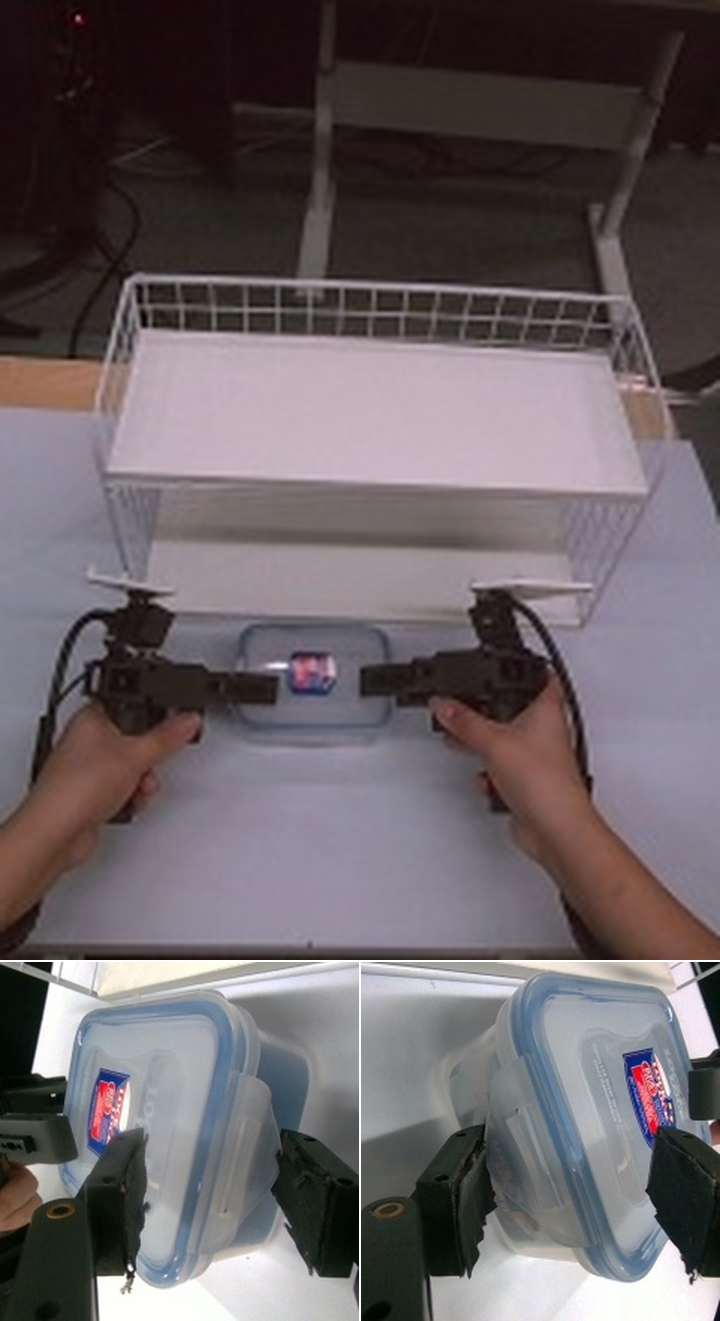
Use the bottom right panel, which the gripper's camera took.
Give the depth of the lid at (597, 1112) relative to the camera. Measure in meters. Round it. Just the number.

0.09

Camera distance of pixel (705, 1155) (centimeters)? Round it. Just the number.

8

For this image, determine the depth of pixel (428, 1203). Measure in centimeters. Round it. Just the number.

7

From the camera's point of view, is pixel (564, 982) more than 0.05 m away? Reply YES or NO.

YES

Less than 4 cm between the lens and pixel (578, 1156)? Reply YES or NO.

NO

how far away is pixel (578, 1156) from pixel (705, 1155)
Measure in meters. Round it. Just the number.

0.03

